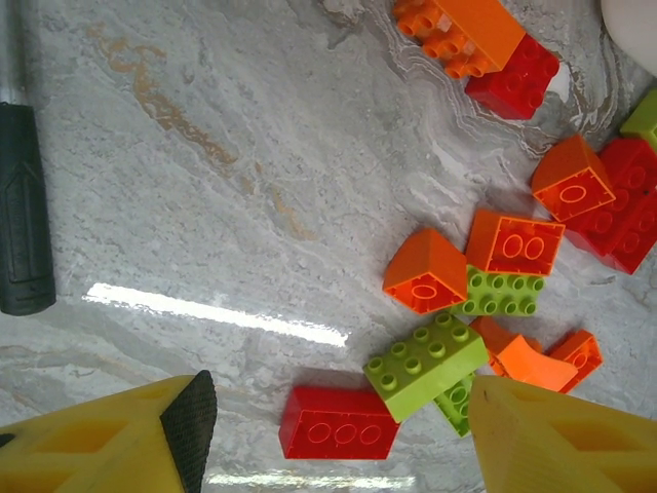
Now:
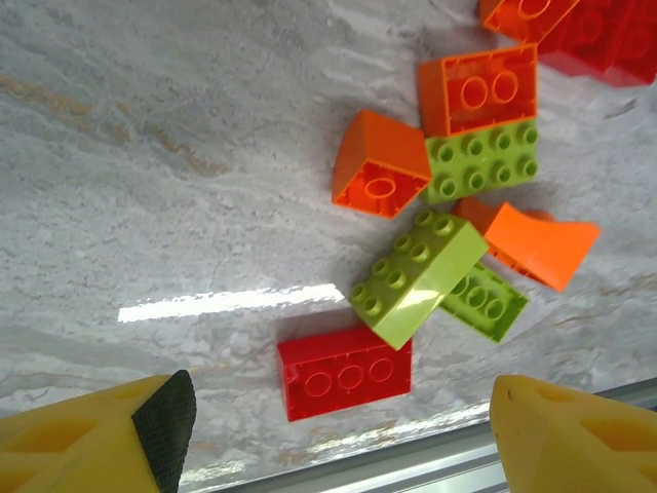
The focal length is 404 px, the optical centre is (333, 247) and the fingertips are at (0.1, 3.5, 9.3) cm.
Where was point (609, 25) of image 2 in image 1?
[616, 225]
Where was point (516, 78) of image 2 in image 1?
[544, 244]
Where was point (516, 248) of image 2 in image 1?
[517, 369]
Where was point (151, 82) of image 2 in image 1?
[286, 156]
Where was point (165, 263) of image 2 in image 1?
[236, 295]
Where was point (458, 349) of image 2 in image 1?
[426, 432]
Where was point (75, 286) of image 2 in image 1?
[158, 292]
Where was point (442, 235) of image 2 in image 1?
[458, 341]
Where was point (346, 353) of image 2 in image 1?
[349, 413]
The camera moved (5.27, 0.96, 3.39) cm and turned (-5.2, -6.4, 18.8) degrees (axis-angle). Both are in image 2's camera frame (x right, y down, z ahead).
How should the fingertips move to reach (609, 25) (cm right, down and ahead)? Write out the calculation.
Match in image 1: (616, 225)
Lens distortion: small
Without the rotation = (616, 225) rotated by (5.2, 6.4, -18.8) degrees = (664, 76)
Disparity in x = 664 − 609 = 55 px
Pixels from centre = 664 − 333 = 331 px
Depth = (focal length × move right − pixels from centre × move ahead) / disparity = (404 × 5.27 − 331 × 3.39) / 55 = (2129.08 − 1122.09) / 55 = 1006.99 / 55 = 18.3 cm
Right of the camera ≈ 12.6 cm
Down from the camera ≈ -10.1 cm
From the fingertips = (right, down, depth) − fingertips = (12.6, -10.1, 18.3) − (0.1, 3.5, 9.3) = (12.5, -13.6, 9.0) cm
Is that point where the fingertips would close? no
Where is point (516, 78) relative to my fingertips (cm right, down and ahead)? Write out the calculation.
Match in image 1: (544, 244)
Lens distortion: small
Without the rotation = (544, 244) rotated by (5.2, 6.4, -18.8) degrees = (588, 125)
Disparity in x = 588 − 516 = 72 px
Pixels from centre = 588 − 333 = 255 px
Depth = (focal length × move right − pixels from centre × move ahead) / disparity = (404 × 5.27 − 255 × 3.39) / 72 = (2129.08 − 864.45) / 72 = 1264.63 / 72 = 17.6 cm
Right of the camera = (x − centre x) × depth / focal length = (516 − 333) × 17.6 / 404 = 8.0 cm
Down from the camera = (y − centre y) × depth / focal length = (78 − 247) × 17.6 / 404 = -7.4 cm
From the fingertips = (right, down, depth) − fingertips = (8.0, -7.4, 17.6) − (0.1, 3.5, 9.3) = (7.9, -10.9, 8.3) cm
Is that point where the fingertips would close? no
